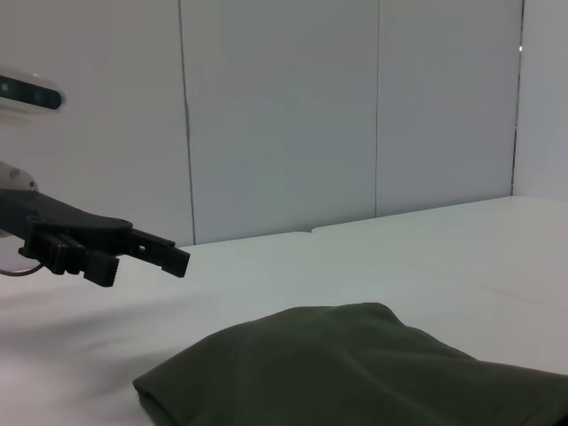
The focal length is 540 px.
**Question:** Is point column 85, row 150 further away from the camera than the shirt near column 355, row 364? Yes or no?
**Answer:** yes

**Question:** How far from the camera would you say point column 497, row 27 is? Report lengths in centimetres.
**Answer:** around 116.6 cm

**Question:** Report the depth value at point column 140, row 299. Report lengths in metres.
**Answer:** around 0.640 m

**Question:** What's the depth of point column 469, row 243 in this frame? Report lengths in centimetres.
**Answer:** around 85.8 cm

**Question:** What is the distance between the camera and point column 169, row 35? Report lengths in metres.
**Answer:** around 0.825 m

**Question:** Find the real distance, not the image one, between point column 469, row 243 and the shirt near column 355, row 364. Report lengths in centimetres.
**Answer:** around 48.0 cm

